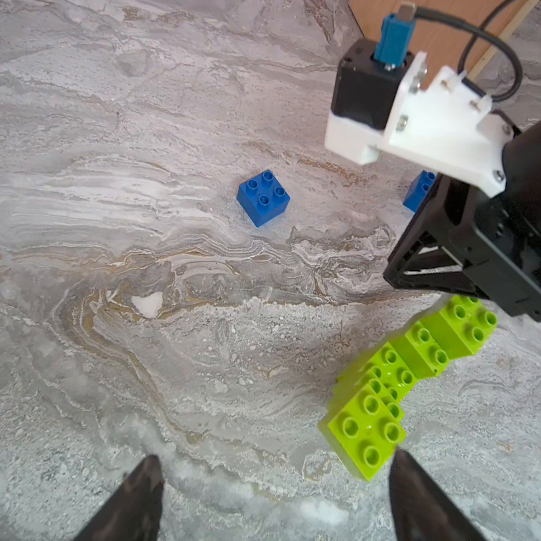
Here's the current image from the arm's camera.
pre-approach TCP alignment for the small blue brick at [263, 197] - left 0.012 metres; up 0.012 metres
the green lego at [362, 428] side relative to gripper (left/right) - right
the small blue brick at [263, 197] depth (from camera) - 0.280 metres
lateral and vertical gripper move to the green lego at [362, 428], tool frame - right 0.043 metres; down 0.058 metres
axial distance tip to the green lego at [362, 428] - 0.061 metres
